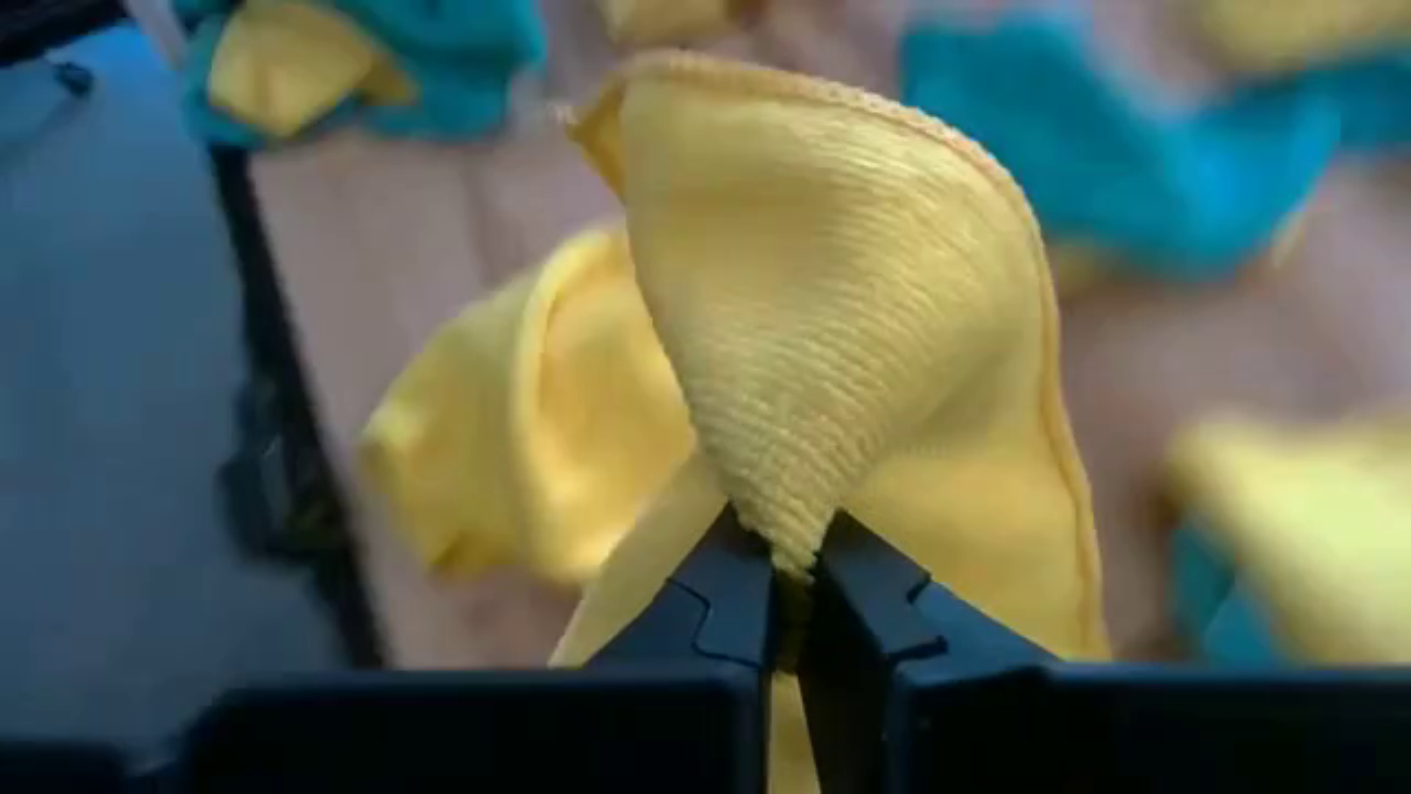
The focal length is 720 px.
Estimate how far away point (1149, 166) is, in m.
0.340
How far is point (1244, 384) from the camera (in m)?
0.350
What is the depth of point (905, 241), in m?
0.097
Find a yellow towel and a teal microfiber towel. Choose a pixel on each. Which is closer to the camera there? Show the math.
Yellow towel: at (1295, 495), depth ~ 28.3 cm
Teal microfiber towel: at (1154, 184), depth ~ 33.7 cm
Compare the depths: 28.3 < 33.7
Closer: yellow towel
